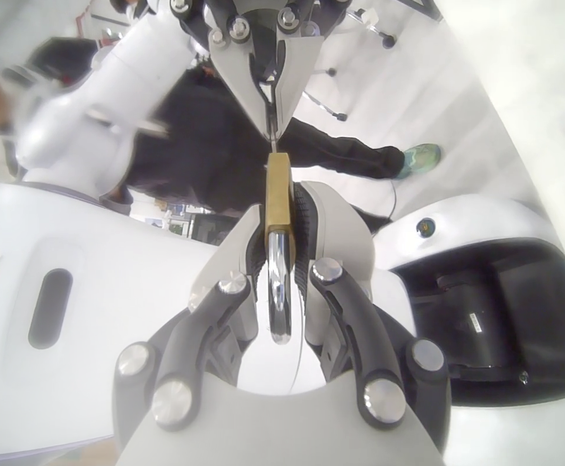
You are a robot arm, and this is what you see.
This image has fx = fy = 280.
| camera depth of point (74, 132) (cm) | 37 |
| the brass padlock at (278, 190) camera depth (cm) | 10 |
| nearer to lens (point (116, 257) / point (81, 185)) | point (116, 257) |
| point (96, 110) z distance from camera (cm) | 38 |
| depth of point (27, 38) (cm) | 287 |
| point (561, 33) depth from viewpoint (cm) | 22 |
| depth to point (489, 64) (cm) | 29 |
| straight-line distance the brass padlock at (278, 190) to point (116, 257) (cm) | 26 |
